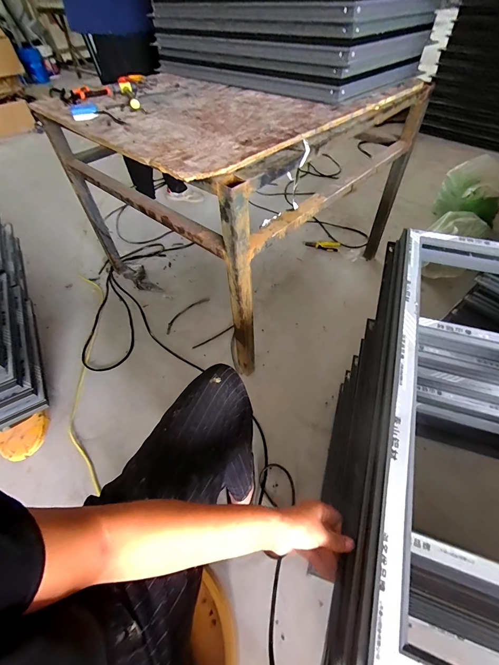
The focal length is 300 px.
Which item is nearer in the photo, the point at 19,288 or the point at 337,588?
the point at 337,588

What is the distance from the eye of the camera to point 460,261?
79.4cm

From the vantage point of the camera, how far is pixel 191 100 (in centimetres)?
92.5

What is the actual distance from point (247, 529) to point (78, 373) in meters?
1.03

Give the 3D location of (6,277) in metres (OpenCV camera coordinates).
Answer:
(-0.874, -0.196, 1.067)

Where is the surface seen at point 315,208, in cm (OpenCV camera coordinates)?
(19.3, -36.2, 86.6)

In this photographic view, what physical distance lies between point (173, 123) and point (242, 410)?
2.556ft

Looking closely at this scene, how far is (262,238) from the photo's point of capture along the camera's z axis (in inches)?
30.31

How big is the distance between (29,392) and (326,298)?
3.937ft

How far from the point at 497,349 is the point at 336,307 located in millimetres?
729

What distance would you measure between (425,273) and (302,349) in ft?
2.52

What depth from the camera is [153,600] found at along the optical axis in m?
0.38

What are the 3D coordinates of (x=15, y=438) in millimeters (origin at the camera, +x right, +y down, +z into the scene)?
(-722, 328, 917)

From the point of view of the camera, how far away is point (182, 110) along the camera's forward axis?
87.2 centimetres

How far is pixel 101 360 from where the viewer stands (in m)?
1.19

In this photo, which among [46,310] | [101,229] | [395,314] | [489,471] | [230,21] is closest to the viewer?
[395,314]

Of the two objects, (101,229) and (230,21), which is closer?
(230,21)

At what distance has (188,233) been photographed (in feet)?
2.62

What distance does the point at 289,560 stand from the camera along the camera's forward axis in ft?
2.58

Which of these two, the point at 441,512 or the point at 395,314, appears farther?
the point at 441,512

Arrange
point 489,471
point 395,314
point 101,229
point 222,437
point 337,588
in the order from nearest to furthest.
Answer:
point 337,588 < point 222,437 < point 395,314 < point 489,471 < point 101,229

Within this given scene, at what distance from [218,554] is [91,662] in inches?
6.30

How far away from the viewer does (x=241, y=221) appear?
65.7 centimetres
